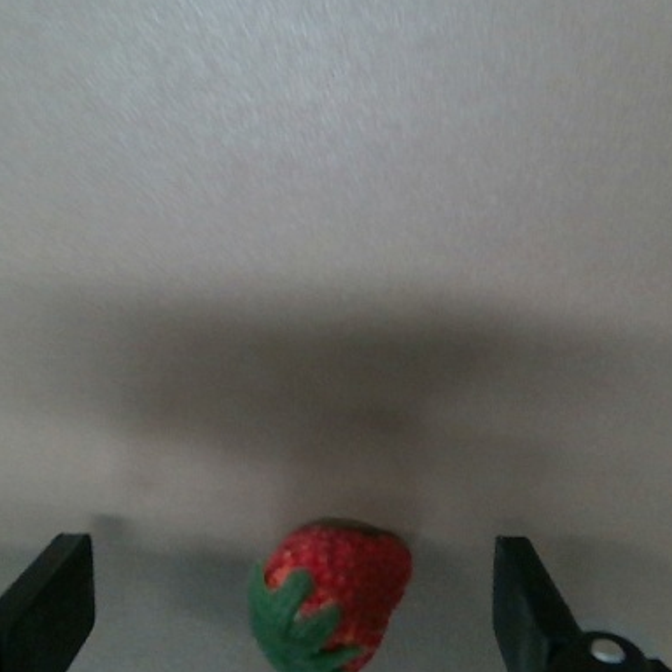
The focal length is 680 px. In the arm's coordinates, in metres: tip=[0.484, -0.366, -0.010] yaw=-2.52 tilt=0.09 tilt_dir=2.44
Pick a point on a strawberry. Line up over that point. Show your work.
Strawberry: at (326, 594)
Where the gripper would land: (295, 551)
Offset right in the image ≈ 0.008 m
Offset up in the image ≈ 0.006 m (measured parallel to the ground, though from here the point appears below the landing spot)
Image right, in the arm's axes = (cos(yaw), sin(yaw)) = (cos(-2.52), sin(-2.52)) = (-0.813, -0.582)
Image up, in the arm's axes = (-sin(yaw), cos(yaw)) = (0.582, -0.813)
Move = offset right × image right + offset up × image up = 0.008 × (-0.813, -0.582) + 0.006 × (0.582, -0.813) = (-0.003, -0.010) m
New position = tip + move = (0.484, -0.366) + (-0.003, -0.010) = (0.481, -0.376) m
Length of the move = √((-0.003)² + (-0.010)²) = 0.010 m
Lined up to begin with (within 0.02 m)? 0.010 < 0.02, so yes
